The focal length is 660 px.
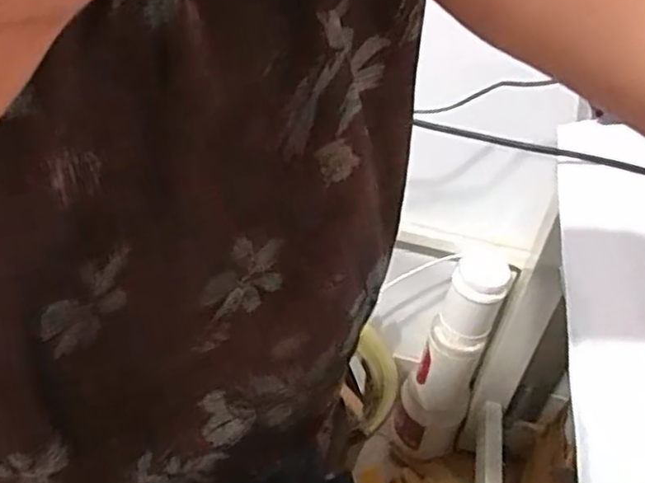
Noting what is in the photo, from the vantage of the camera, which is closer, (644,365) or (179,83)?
(179,83)

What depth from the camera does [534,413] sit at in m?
1.222

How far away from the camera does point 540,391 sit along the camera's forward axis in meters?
1.222

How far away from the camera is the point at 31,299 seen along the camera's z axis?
7.07 inches

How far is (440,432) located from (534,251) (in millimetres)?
374

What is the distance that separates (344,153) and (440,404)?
93.6cm

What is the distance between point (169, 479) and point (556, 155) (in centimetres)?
47.1

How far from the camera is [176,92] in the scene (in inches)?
7.04

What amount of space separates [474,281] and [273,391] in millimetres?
719

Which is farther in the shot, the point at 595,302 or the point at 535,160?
the point at 535,160

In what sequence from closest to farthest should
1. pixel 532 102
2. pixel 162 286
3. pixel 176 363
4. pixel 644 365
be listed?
pixel 162 286 < pixel 176 363 < pixel 644 365 < pixel 532 102

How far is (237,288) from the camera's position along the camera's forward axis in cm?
23.4

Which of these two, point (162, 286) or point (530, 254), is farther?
point (530, 254)

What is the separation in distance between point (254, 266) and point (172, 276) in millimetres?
29

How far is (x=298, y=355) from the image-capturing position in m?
0.243

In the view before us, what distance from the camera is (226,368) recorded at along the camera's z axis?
251 millimetres

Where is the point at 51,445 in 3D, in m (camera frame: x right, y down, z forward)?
(-0.087, 0.066, 0.212)

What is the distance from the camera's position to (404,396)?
3.543ft

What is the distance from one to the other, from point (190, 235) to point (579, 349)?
32.4 cm

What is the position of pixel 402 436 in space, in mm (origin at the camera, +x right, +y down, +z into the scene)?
(137, 332, 1121)

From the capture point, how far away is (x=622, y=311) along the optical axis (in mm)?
450

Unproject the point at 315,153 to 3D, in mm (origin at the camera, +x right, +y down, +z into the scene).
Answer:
(-2, -27, 204)

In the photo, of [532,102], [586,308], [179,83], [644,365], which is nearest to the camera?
[179,83]
